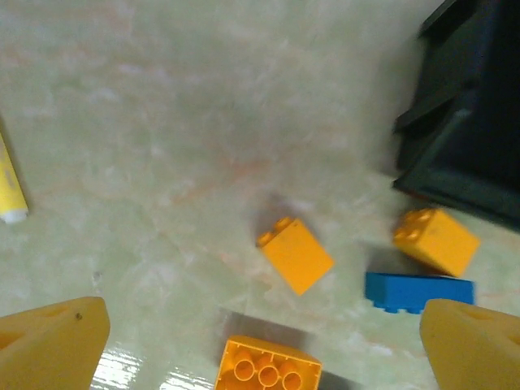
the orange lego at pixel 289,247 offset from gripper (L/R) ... 1.6 centimetres right
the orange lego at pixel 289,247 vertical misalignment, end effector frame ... 5.7 centimetres down
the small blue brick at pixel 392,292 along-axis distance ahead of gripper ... 8.3 centimetres
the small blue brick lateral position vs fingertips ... 8.4 centimetres right
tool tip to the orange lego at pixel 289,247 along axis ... 9.5 centimetres
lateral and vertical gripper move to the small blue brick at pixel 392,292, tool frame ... 8.4 centimetres right, then 8.5 centimetres down
